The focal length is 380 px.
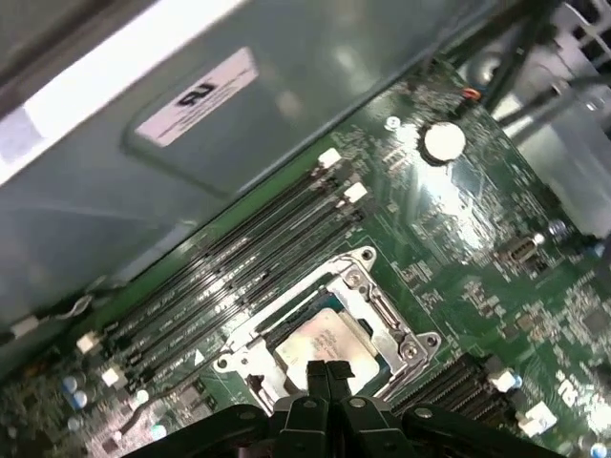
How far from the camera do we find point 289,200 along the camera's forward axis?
0.20 meters

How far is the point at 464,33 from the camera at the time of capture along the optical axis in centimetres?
20.8

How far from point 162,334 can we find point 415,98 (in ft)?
0.59

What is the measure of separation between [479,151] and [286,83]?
0.13 m

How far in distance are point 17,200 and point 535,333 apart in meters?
0.22

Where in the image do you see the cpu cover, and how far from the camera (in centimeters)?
(388,320), 19.1 centimeters

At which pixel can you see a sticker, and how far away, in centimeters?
[196,94], 8.5 centimeters

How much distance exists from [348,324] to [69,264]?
125 mm

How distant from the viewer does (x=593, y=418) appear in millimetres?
194

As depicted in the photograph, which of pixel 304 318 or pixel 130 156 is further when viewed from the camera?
pixel 304 318

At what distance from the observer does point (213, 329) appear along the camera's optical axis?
197 mm

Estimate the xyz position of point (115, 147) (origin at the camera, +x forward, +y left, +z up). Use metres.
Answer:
(0.083, 0.041, 0.019)

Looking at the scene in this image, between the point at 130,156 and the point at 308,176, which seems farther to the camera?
the point at 308,176

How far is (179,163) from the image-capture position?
114 millimetres

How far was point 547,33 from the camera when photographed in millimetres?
209

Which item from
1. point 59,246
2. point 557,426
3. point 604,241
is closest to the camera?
point 59,246

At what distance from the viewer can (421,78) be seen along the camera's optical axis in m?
0.20

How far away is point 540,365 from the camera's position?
195 millimetres

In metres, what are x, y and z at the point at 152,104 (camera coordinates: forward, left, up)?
(0.078, 0.031, 0.027)

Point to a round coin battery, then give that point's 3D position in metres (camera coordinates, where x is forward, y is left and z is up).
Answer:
(444, 139), at (0.191, -0.071, 0.047)
